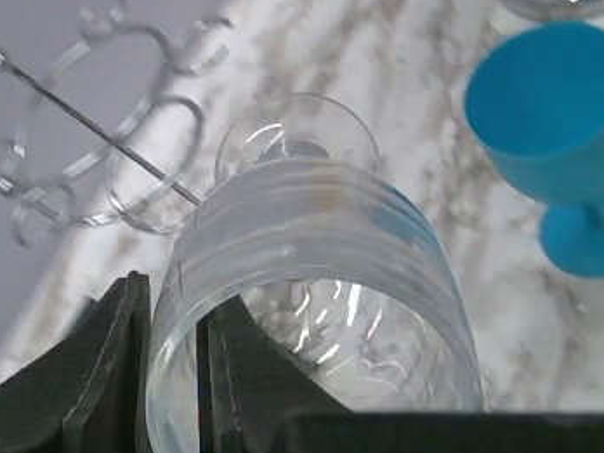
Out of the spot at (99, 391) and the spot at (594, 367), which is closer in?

spot at (99, 391)

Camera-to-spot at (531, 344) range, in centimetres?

48.3

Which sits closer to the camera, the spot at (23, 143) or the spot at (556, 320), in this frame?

spot at (556, 320)

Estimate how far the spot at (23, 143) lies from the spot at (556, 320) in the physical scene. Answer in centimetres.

54.1

